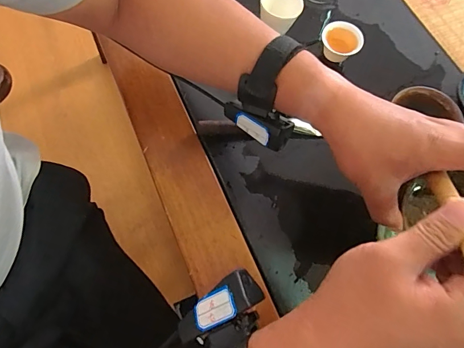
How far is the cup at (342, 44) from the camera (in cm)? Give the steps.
Edge pixels: (320, 40), (364, 40)
Physical span ≈ 5.8 cm
Span in pixels = 364 − 320 = 44 px
Focal length ≈ 380 px
Depth = focal length × physical span ÷ span in pixels = 380 × 5.8 ÷ 44 = 50.1 cm
